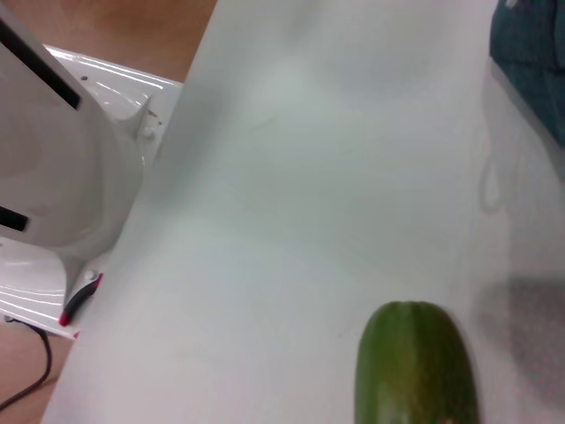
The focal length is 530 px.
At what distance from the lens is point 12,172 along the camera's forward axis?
1.766ft

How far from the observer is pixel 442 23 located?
230 millimetres

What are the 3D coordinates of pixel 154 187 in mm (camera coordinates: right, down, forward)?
(-57, -11, 228)

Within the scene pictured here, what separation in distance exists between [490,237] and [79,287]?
0.580 m

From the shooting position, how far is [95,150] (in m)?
0.628

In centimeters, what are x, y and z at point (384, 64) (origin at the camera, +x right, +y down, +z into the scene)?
(4.1, -6.3, 22.9)

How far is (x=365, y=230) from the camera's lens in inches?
8.36

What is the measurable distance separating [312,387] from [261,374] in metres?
0.020

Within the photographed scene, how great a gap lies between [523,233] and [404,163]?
0.052 m

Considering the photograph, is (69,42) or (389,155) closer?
(389,155)

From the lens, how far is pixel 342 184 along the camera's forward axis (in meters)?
0.219

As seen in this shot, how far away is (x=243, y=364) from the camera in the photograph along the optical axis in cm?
20.4

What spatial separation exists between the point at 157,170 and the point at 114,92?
1.858 ft

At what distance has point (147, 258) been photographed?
8.69 inches

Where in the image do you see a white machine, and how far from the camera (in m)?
(53, 177), 0.582 m

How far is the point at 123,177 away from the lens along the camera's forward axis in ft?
2.246

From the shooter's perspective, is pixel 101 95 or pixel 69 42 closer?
pixel 101 95

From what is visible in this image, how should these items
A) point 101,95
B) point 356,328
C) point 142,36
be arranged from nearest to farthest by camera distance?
1. point 356,328
2. point 101,95
3. point 142,36
